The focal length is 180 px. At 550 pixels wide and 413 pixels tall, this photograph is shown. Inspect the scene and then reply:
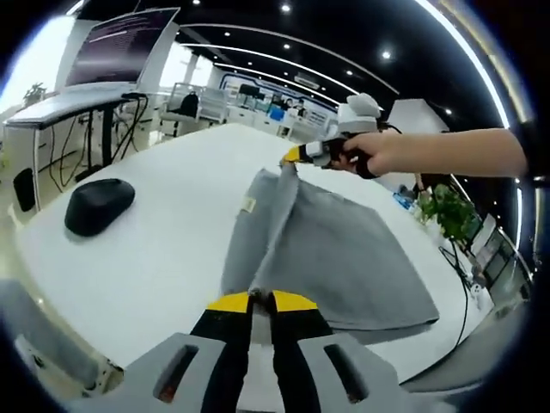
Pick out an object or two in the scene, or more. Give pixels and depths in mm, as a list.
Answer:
- table [154,249]: 147 mm
- towel [344,257]: 245 mm

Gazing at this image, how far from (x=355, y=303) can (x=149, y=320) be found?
208 mm

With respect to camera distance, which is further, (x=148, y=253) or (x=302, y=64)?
(x=302, y=64)

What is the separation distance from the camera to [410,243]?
1.397 ft

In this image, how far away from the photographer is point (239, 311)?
8.3 cm

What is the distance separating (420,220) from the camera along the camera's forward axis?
30.60 inches

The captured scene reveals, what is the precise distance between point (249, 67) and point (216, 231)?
21.984ft

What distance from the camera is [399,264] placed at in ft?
0.944

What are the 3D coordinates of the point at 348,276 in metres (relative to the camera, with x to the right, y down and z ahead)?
(0.104, 0.089, 0.213)

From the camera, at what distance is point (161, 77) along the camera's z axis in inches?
112.20

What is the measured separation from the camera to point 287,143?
95.5cm

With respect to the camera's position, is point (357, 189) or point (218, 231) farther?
point (357, 189)

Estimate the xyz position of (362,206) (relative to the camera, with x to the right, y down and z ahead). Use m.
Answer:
(0.272, -0.007, 0.484)

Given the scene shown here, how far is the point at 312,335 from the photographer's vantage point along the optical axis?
62 millimetres

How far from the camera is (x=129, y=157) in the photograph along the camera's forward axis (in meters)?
0.262

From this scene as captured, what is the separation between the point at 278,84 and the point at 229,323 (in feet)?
21.784

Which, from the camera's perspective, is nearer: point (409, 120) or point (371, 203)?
point (371, 203)

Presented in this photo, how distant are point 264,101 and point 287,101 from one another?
2.580 ft
